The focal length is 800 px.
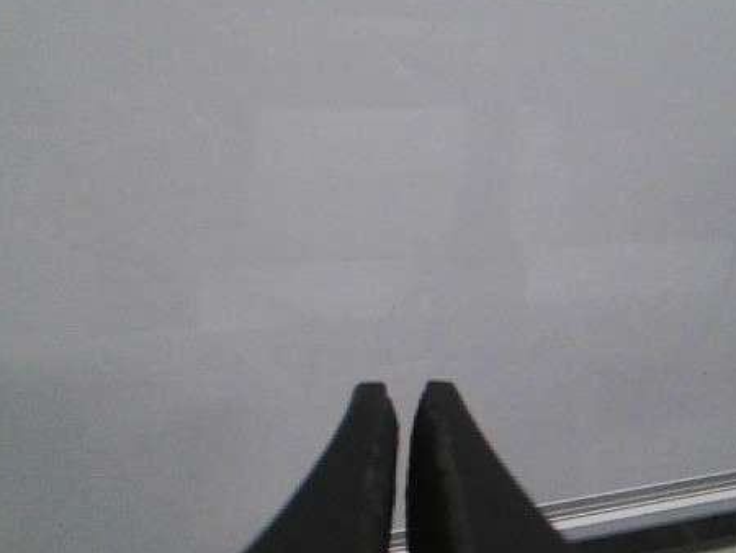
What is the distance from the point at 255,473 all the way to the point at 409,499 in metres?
0.199

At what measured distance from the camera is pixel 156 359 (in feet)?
0.866

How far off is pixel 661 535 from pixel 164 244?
0.858ft

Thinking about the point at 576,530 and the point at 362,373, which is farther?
the point at 576,530

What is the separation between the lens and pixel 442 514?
8.1 cm

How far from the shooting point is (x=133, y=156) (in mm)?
233

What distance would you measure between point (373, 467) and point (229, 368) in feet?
0.619

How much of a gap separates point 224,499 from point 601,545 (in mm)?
171

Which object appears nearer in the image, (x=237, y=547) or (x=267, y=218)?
(x=267, y=218)

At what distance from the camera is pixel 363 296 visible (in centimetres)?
27.2

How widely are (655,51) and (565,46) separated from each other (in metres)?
0.033

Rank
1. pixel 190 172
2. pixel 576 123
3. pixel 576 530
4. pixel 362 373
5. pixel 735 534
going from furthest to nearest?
1. pixel 735 534
2. pixel 576 530
3. pixel 362 373
4. pixel 576 123
5. pixel 190 172

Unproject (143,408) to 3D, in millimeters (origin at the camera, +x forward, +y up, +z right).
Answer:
(271, -42, -73)

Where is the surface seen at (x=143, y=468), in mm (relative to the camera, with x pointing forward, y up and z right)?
(282, -64, -75)

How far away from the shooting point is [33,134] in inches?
8.84

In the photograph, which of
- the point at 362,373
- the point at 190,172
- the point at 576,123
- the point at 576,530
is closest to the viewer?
the point at 190,172

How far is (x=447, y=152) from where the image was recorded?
0.256 meters

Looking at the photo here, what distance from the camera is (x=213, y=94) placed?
23.1 centimetres

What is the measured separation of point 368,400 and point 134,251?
0.519 ft

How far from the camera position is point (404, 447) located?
0.988 feet

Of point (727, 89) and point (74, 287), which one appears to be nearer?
point (74, 287)

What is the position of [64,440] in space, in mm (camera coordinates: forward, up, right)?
(269, -52, -96)

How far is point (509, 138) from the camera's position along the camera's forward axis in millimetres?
259
